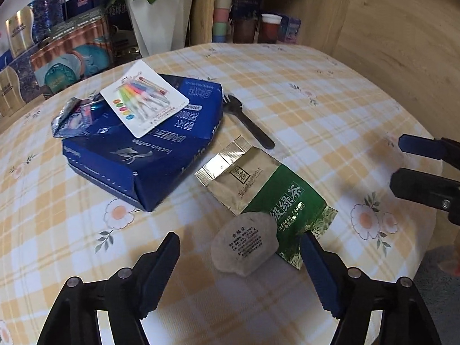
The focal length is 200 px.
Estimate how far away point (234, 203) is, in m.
0.154
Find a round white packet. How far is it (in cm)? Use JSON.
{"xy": [245, 246], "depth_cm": 12.5}
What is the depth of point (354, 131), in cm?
25.3
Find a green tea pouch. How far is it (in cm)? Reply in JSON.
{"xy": [266, 192], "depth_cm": 14.8}
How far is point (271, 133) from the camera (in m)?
0.219
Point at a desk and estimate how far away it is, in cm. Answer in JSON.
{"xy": [304, 96], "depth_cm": 29.0}
